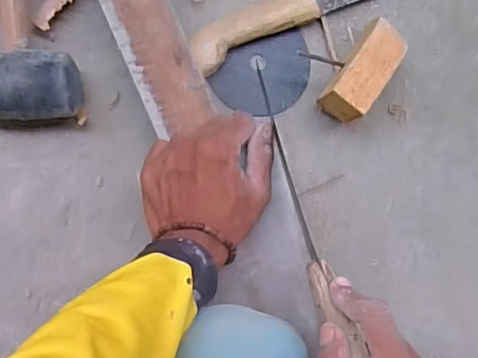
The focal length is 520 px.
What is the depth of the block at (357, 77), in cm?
50.9
